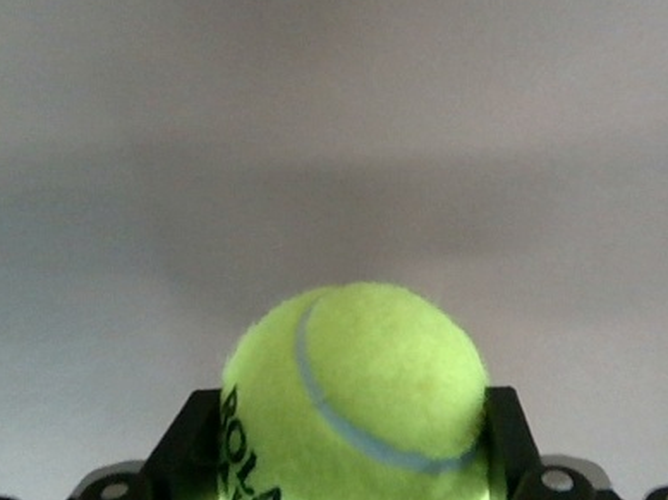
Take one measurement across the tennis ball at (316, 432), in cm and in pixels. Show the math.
Physical span ≈ 5.2 cm
Endpoints: (222, 432), (479, 432)
Span in pixels = 479 − 222 = 257 px
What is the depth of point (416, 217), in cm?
22.8
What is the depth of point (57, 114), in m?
0.212
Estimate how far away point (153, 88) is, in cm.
20.6
